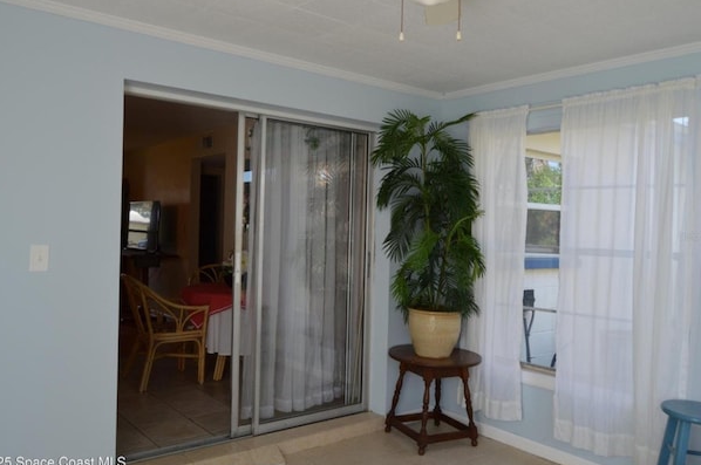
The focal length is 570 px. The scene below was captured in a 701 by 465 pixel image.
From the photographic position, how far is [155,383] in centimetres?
466

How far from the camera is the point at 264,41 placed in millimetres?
3107

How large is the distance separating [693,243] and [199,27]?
9.00 feet

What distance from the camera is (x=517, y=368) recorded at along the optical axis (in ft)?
12.1

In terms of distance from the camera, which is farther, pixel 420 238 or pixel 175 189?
pixel 175 189

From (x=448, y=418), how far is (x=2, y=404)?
2.74 m

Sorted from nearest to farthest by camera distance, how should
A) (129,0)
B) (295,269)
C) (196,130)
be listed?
(129,0) → (295,269) → (196,130)

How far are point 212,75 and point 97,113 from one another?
2.18ft

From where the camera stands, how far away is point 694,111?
290cm

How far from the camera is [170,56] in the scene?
2.99m

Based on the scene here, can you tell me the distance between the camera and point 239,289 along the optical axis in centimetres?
349

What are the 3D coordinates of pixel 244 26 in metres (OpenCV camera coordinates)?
(-0.54, -1.05, 2.87)

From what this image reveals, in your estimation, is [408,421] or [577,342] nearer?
[577,342]

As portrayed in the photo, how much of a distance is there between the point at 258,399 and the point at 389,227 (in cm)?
148

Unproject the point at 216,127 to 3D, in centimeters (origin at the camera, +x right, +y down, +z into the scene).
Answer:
(-151, -119, 637)

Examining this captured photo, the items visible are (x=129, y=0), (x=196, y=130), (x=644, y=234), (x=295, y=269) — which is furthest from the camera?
(x=196, y=130)

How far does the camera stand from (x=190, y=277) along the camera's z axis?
686 cm

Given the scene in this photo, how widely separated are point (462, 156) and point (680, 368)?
1.84m

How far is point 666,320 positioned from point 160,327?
380 cm

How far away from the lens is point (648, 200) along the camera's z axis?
306 centimetres

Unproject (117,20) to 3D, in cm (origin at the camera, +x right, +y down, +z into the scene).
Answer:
(-115, -105, 280)

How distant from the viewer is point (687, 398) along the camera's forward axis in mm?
2902

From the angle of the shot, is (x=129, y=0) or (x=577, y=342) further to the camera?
(x=577, y=342)
